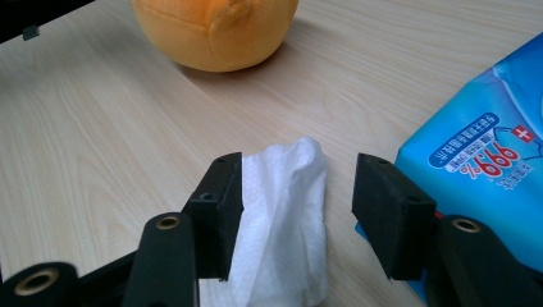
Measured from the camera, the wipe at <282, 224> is 0.144 m away.
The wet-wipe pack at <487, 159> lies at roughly 0.098 m from the camera.
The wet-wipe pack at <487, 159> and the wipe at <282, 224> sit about 0.091 m from each other.
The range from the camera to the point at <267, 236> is 0.152 m.
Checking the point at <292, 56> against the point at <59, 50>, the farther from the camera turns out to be the point at <59, 50>.
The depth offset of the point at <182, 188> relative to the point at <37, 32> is -0.232 m.
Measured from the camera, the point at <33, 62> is 0.361 m away.
